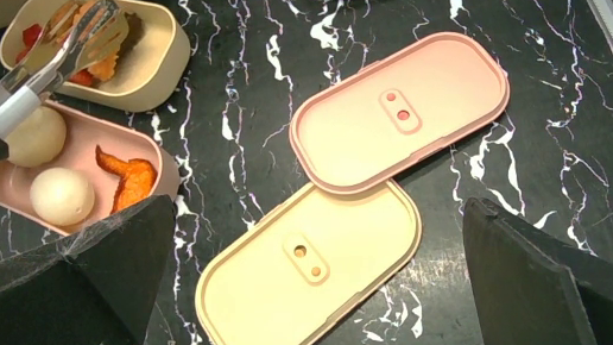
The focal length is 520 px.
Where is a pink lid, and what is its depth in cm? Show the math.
Pixel: (422, 96)
Edge pixels: (302, 163), (492, 59)
Apparent size = √((492 − 302)² + (163 − 59)²) = 217 px
True size ≈ 18.6 cm
Distance = focal length × true size / apparent size = 520 × 18.6 / 217 = 44.6 cm
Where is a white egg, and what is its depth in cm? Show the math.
Pixel: (61, 192)
Edge pixels: (30, 196), (94, 196)
Apparent size = 94 − 30 = 64 px
True size ≈ 5.3 cm
Distance = focal length × true size / apparent size = 520 × 5.3 / 64 = 43.1 cm
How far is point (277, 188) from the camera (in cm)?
44.4
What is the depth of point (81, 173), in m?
0.45
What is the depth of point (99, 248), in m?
0.10
